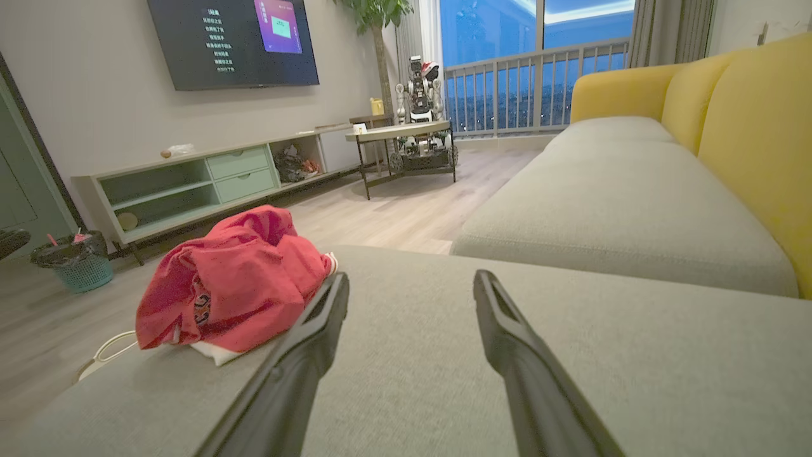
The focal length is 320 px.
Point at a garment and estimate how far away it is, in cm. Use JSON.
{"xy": [238, 280], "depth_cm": 31.9}
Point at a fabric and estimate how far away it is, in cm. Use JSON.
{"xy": [757, 134], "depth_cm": 65.2}
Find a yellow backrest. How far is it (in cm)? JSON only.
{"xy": [692, 84], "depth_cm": 126.0}
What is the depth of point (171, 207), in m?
1.920
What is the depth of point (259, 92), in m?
2.270
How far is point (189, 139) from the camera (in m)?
1.932
